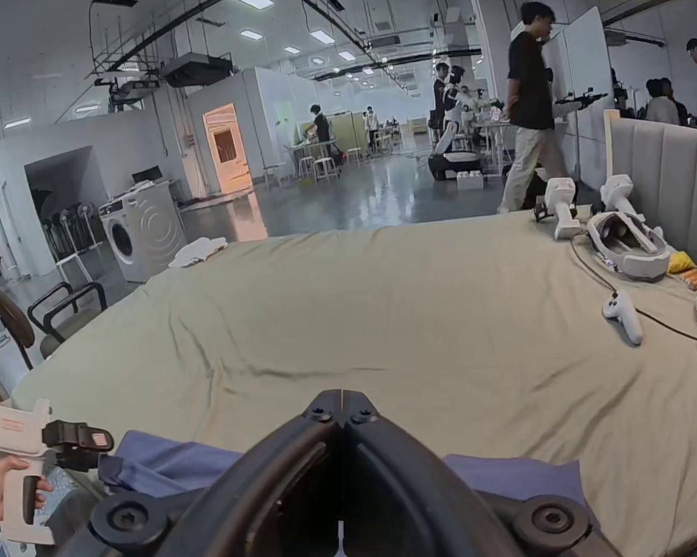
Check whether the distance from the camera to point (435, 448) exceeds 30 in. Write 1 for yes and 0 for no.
0

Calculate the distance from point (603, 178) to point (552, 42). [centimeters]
Approx. 188.1 cm

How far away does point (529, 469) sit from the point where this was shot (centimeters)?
Approx. 28.9 cm

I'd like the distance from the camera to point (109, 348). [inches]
Approx. 28.5 in

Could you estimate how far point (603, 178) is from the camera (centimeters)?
Approx. 212.2 cm

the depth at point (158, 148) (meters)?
Approx. 6.573 m

